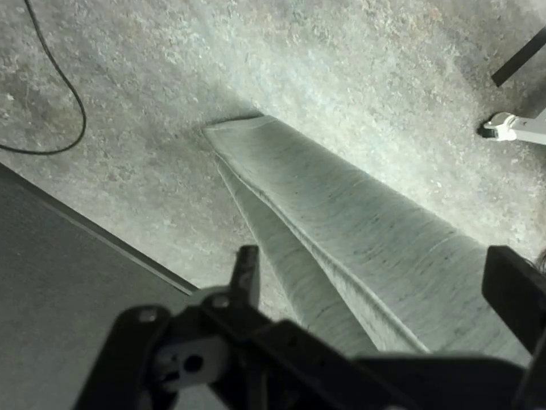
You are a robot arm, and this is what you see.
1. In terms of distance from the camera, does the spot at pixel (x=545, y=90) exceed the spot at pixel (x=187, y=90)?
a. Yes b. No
a.
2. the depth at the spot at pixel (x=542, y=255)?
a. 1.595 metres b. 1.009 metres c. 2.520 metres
a.
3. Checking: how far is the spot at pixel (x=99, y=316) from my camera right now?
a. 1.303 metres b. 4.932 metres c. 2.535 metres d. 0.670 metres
a.
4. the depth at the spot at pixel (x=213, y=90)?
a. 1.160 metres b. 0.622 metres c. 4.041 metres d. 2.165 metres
a.
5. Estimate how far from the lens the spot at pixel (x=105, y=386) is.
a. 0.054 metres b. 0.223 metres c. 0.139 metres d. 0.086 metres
d.
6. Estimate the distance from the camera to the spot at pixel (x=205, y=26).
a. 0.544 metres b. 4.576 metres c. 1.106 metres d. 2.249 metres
c.
